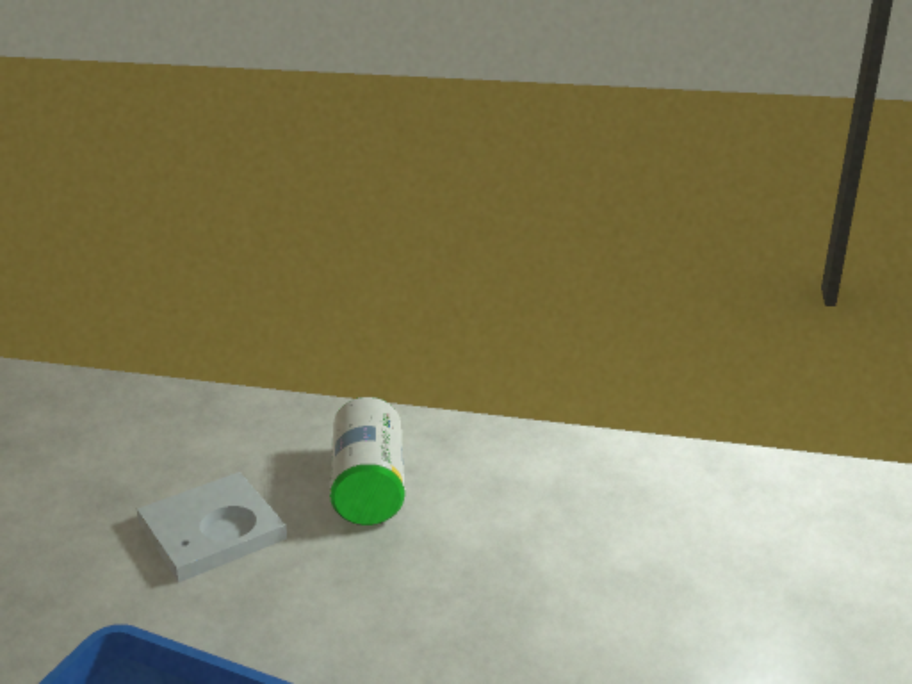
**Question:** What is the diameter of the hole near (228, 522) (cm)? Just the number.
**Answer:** 5

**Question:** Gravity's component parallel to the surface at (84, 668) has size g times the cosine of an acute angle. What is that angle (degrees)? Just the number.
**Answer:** 2

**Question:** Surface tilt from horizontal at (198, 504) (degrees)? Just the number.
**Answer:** 0

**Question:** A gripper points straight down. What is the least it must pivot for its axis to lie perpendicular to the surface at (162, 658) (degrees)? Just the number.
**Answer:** 89

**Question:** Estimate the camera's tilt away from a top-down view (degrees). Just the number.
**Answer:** 62

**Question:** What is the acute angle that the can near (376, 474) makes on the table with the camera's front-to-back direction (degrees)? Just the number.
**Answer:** 4

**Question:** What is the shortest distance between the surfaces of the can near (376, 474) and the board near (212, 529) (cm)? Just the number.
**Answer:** 4

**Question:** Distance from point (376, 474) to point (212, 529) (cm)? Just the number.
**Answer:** 16

